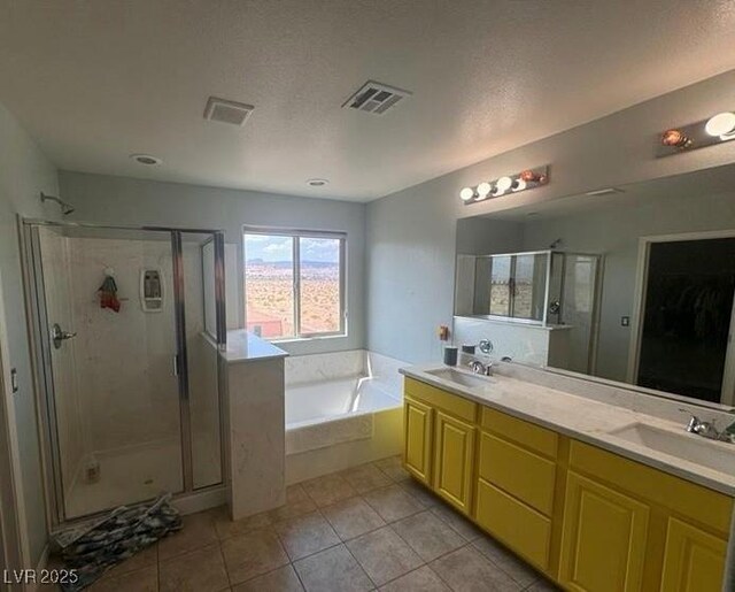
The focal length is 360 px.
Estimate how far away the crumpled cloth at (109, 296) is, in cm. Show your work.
Edge pixels: (107, 274), (115, 312)
Actual size ≈ 31.7 cm
Size in pixels = √((115 - 107)² + (312 - 274)²) = 39 px
Depth = focal length · actual size / size in pixels = 360 · 31.7 / 39 = 292.6 cm
